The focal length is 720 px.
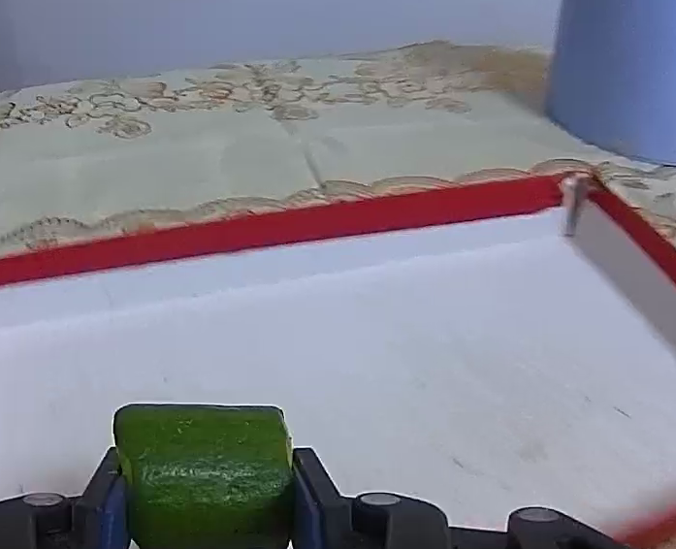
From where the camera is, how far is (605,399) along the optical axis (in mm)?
276

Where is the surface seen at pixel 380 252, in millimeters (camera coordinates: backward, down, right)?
(-341, -10, 20)

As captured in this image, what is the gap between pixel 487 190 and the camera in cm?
35.1

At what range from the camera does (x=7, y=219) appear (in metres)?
0.376

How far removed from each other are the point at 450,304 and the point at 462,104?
266mm

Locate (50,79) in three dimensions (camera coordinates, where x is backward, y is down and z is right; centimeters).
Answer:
(-120.7, -35.9, -50.8)

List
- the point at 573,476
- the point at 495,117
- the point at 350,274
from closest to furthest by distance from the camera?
the point at 573,476, the point at 350,274, the point at 495,117

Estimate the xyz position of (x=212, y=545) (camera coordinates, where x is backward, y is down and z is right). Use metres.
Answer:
(-0.132, 0.052, -0.023)

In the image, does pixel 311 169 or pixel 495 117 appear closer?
pixel 311 169

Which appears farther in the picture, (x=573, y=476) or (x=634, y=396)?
(x=634, y=396)

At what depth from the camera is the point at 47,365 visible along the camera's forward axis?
0.275m

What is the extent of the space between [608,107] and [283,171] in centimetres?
23.8

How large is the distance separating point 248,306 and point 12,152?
241 mm

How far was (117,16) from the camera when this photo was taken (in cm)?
115.1

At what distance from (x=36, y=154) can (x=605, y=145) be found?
15.47 inches

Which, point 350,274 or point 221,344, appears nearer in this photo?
point 221,344

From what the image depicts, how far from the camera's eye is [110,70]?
1198mm

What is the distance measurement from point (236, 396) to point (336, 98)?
33.0 cm

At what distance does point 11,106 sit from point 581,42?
17.06 inches

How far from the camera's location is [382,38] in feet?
3.894

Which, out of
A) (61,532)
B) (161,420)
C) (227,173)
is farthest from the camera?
(227,173)

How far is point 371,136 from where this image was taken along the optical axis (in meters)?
0.482

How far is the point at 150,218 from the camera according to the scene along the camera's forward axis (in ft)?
1.259
